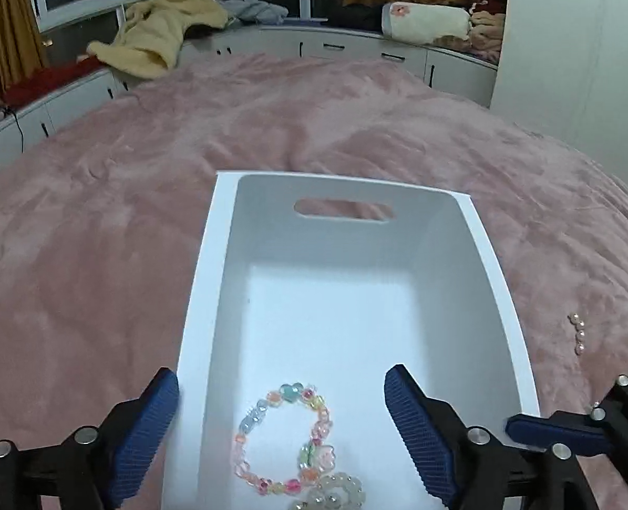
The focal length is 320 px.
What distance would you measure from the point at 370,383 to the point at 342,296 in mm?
79

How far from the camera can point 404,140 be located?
18.28 inches

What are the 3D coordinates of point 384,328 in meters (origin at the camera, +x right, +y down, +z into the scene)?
(0.059, 0.060, 0.259)

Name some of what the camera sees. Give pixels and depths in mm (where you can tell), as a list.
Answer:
- white bin (192, 324): 136 mm
- pink plush blanket (39, 267): 245 mm
- colourful bracelet (284, 443)

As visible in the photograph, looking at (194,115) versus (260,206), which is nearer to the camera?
(260,206)

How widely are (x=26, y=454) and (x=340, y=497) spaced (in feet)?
0.623

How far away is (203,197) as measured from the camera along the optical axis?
32.9 cm

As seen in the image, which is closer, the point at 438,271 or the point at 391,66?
the point at 438,271

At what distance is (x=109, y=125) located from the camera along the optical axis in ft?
1.995

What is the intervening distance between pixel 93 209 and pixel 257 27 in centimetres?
197.7

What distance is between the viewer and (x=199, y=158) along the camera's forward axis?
375 mm

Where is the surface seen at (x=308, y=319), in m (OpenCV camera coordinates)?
(-0.004, 0.052, 0.257)

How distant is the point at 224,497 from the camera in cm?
14.5

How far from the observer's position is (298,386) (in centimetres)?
21.9

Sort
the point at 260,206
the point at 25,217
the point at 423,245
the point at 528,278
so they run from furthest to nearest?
the point at 25,217, the point at 528,278, the point at 423,245, the point at 260,206

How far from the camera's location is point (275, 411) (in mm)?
205

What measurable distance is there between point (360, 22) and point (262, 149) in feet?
5.448

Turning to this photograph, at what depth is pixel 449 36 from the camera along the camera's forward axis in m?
1.199
